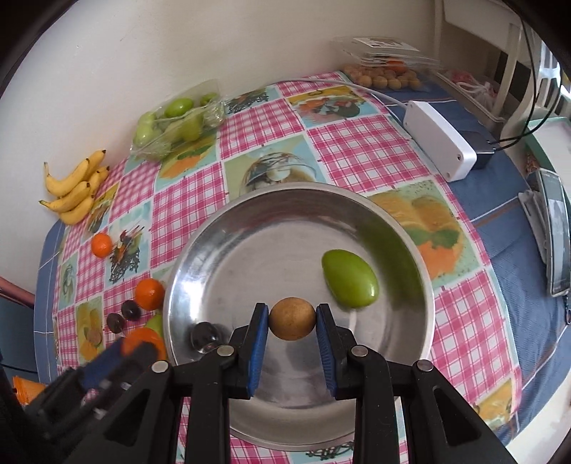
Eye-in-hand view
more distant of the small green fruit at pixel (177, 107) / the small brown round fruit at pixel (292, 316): small green fruit
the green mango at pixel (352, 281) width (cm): 3.7
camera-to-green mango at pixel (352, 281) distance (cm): 15.9
